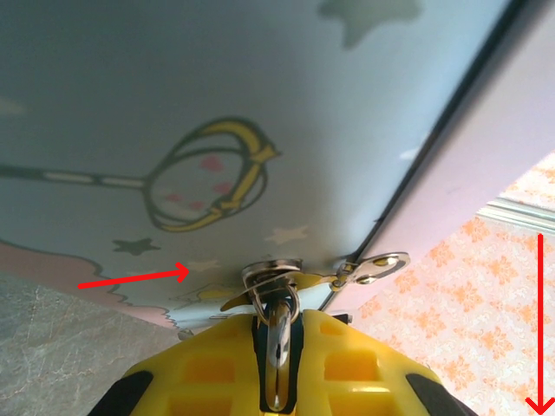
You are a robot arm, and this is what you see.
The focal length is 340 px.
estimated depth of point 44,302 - 0.14 m
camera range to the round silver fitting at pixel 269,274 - 0.07 m
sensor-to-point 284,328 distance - 0.07 m
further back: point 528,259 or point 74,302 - point 528,259
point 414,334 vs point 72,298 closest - point 72,298
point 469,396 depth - 0.60 m
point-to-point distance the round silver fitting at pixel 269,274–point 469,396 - 0.71 m
